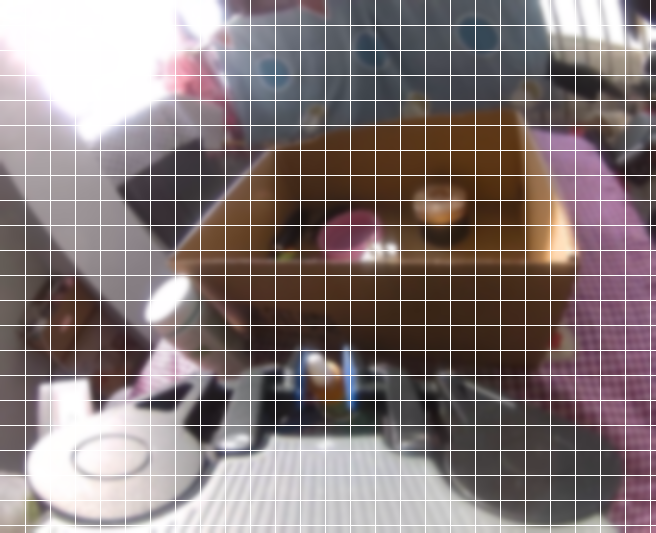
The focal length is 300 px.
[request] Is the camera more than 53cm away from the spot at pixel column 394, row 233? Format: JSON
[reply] {"value": false}
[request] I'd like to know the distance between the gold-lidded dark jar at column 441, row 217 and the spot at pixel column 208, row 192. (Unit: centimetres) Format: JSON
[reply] {"value_cm": 117.6}
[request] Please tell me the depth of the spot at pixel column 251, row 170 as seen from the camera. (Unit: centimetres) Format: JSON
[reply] {"value_cm": 32.8}
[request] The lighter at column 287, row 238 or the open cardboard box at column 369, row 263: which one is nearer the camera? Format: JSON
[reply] {"value": "open cardboard box"}
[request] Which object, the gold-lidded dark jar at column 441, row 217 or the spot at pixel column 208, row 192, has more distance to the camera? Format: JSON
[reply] {"value": "spot at pixel column 208, row 192"}
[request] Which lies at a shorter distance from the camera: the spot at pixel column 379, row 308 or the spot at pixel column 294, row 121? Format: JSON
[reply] {"value": "spot at pixel column 379, row 308"}
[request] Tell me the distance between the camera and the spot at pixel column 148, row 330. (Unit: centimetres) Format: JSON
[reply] {"value_cm": 91.9}
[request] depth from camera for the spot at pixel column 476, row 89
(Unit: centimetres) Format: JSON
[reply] {"value_cm": 105.9}
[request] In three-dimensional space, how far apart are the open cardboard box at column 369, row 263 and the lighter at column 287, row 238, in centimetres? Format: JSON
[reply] {"value_cm": 23.1}
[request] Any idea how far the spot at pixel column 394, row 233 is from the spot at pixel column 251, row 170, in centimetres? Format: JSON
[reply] {"value_cm": 17.6}
